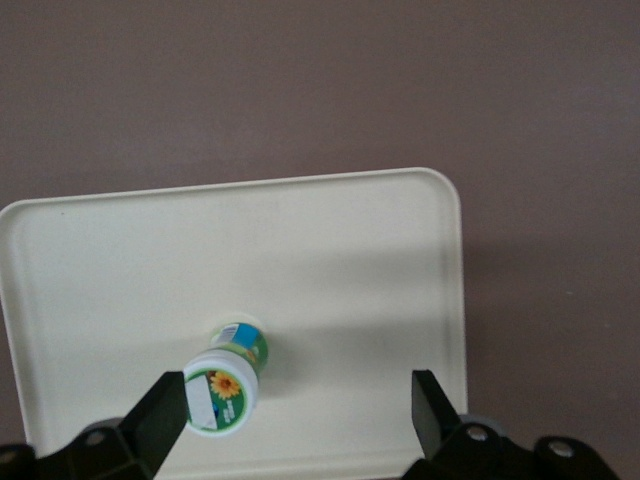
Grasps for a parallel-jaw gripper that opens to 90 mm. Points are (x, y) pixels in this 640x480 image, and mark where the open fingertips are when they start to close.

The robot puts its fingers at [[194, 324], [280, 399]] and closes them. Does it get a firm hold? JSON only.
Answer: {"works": true}

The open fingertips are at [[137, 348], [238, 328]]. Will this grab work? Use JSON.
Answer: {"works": false, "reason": "slips"}

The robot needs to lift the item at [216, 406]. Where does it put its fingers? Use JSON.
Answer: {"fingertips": [[192, 379], [276, 374]]}

